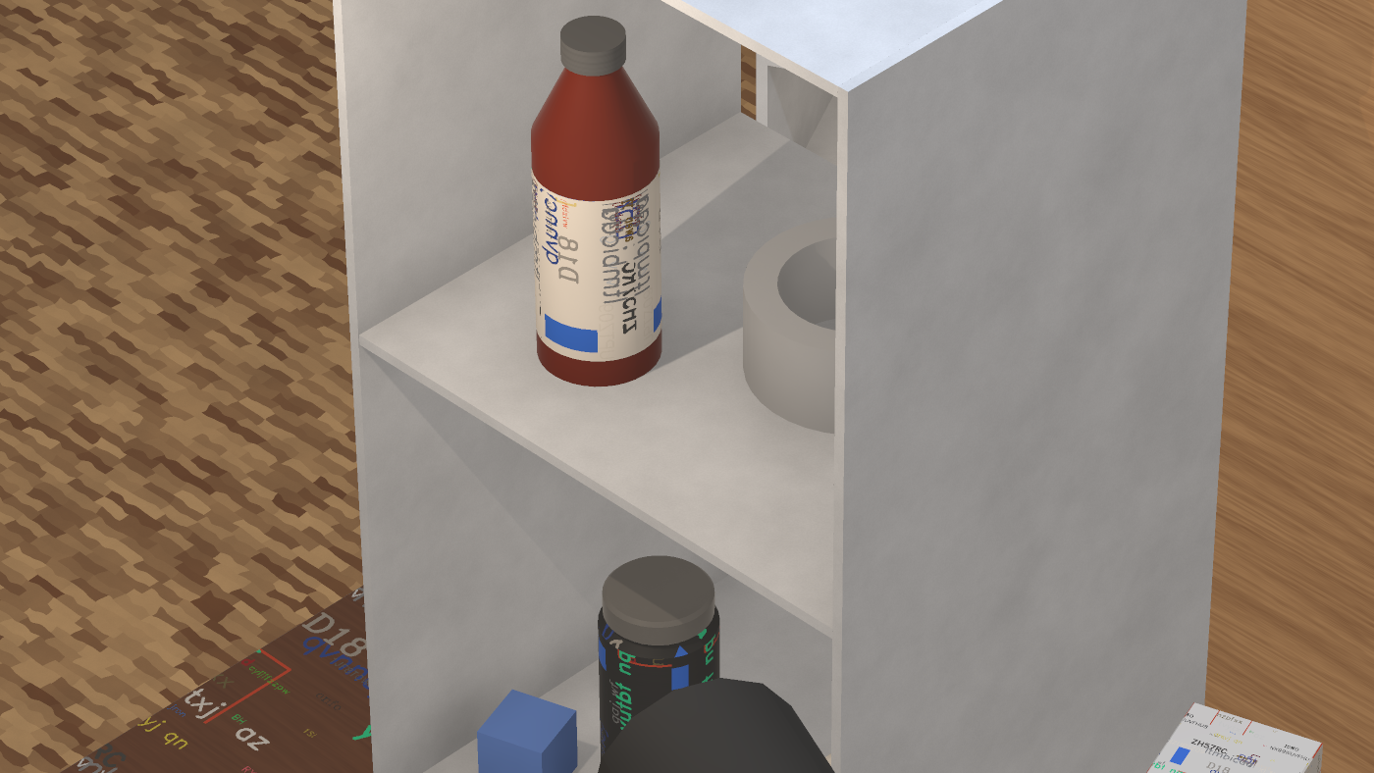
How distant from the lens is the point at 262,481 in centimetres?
429.3

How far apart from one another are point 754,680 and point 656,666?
0.552 ft

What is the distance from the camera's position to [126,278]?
449.1 centimetres

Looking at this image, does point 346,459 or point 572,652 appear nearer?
point 572,652

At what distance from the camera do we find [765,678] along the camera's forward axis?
3.067 m

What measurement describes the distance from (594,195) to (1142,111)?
0.262m

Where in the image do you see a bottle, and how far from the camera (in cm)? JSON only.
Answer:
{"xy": [596, 215], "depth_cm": 272.2}

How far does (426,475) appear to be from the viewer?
9.524ft

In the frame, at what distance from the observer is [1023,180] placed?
8.473ft

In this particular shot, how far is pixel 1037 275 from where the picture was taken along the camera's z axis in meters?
2.624

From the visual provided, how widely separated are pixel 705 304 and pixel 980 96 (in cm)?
33.5

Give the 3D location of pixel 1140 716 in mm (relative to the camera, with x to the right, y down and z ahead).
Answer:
(219, 160, 2863)

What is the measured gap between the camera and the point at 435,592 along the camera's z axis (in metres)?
2.950

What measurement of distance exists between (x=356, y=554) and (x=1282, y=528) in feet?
3.431

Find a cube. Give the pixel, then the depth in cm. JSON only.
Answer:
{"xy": [528, 737], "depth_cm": 297.5}

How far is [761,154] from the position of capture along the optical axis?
9.616ft

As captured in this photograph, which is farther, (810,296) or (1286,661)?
(1286,661)

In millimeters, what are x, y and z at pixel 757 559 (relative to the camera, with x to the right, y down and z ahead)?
(32, 78, 2680)

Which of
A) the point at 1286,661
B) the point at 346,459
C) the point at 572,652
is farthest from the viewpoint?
the point at 346,459
